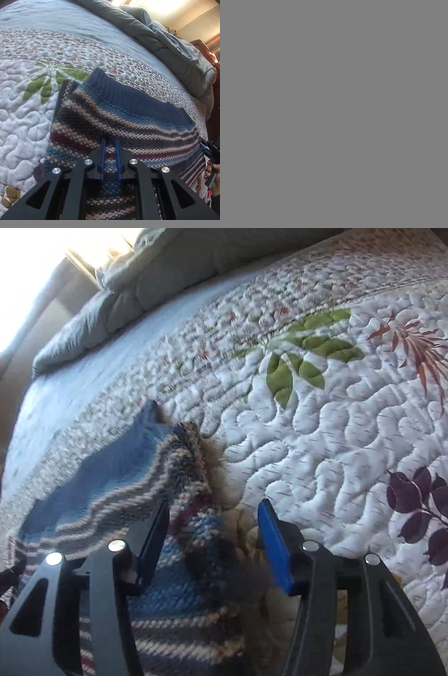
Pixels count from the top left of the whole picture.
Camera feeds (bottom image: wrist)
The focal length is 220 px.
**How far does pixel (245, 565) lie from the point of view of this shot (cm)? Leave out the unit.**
11.6

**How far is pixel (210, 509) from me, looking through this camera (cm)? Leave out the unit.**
11.0

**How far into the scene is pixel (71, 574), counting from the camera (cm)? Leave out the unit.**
5.5

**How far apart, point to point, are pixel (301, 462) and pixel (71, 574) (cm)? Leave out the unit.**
13.0

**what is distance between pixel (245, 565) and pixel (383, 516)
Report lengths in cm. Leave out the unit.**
8.4

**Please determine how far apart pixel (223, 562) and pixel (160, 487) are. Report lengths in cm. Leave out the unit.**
6.0

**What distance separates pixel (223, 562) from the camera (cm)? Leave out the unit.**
9.6

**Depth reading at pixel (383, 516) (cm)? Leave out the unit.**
9.2

